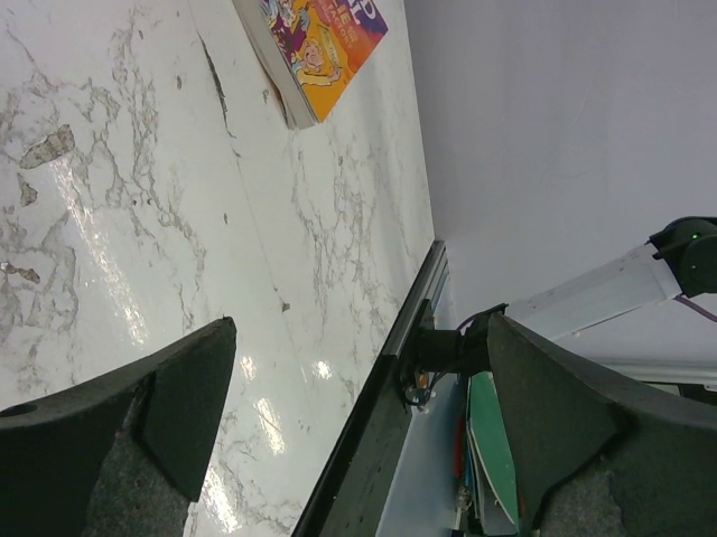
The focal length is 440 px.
[request] Is the cover at 325,38 right of the gripper or left of it?
[reply] Left.
[request] Robot, how far forward along the gripper's pointing direction is the cover at 325,38 from your fingertips (centimeters)?
[reply] 28.4 centimeters.
